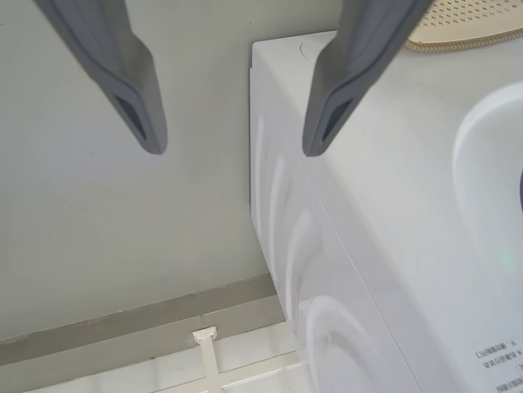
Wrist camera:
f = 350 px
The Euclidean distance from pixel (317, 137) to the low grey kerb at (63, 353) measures 1046 mm.
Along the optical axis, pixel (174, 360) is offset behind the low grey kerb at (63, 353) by 199 mm.
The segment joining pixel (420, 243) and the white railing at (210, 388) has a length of 851 mm.
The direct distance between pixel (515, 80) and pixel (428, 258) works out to 297 mm.
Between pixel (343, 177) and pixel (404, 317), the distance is 121 mm.
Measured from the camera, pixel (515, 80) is 410 mm away.
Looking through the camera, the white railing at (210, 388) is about 914 mm away.
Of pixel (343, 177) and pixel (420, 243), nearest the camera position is pixel (420, 243).
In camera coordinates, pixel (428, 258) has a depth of 253 mm.
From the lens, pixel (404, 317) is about 243 mm away.
